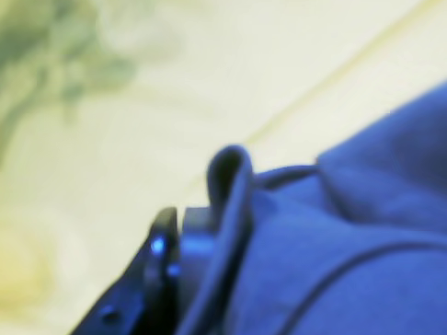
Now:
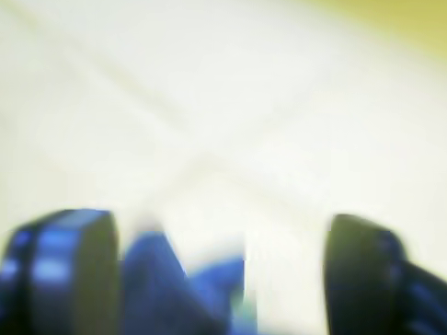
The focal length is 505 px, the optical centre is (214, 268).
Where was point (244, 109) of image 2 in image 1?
out of view
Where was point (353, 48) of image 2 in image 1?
out of view
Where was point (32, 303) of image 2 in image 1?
on the gripper
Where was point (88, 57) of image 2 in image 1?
out of view
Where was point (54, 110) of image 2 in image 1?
out of view
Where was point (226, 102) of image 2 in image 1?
out of view
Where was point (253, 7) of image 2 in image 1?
out of view
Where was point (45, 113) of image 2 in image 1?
out of view
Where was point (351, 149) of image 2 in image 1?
out of view
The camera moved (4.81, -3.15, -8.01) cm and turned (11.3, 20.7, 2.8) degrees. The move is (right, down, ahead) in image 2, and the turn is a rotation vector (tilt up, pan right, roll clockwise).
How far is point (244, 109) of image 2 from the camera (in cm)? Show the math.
In image 1: out of view, so can't triangulate
Depth by eye ≈ 42.3 cm
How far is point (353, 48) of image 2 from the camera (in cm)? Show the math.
In image 1: out of view, so can't triangulate
Depth by eye ≈ 45.2 cm
